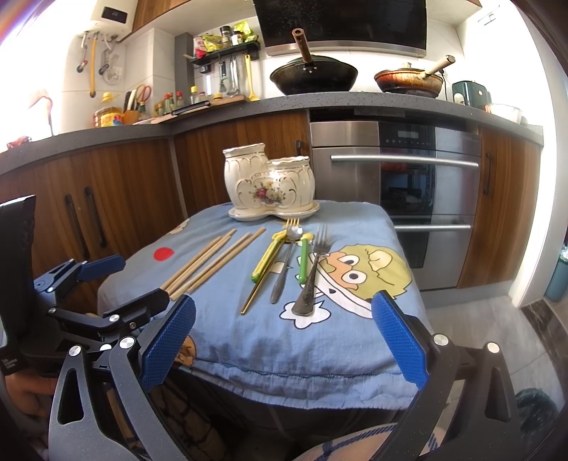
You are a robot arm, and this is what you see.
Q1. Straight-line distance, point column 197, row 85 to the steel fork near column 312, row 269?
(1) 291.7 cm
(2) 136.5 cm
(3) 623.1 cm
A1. 2

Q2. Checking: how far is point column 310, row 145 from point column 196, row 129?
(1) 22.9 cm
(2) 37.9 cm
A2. 2

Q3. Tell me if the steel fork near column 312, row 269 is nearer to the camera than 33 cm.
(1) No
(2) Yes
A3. 2

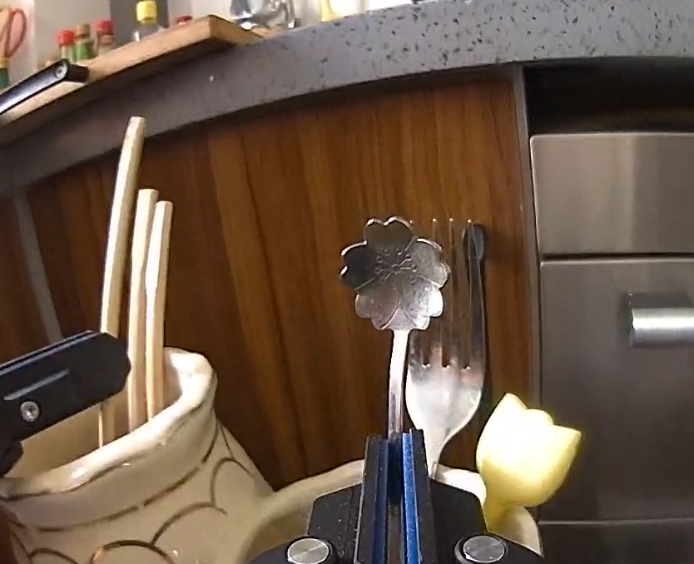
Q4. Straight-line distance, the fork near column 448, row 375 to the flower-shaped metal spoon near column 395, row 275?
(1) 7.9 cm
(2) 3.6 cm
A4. 2

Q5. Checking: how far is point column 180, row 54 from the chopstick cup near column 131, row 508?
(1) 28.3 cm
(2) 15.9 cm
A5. 1

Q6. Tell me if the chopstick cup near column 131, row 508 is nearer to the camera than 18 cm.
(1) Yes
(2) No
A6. 1

